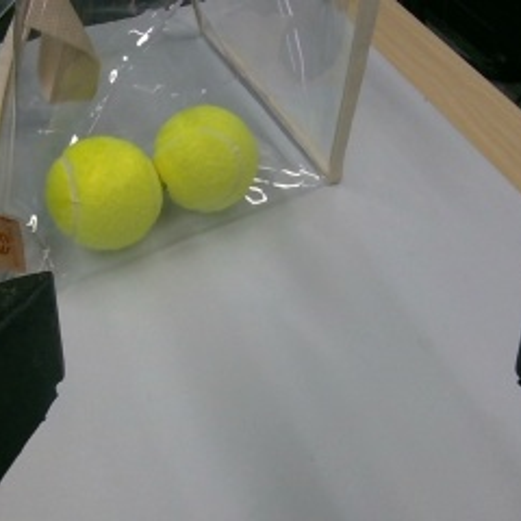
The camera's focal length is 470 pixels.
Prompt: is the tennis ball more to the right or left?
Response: left

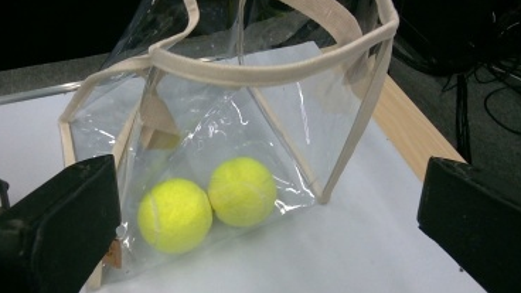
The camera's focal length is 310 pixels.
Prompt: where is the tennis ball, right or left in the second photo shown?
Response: left

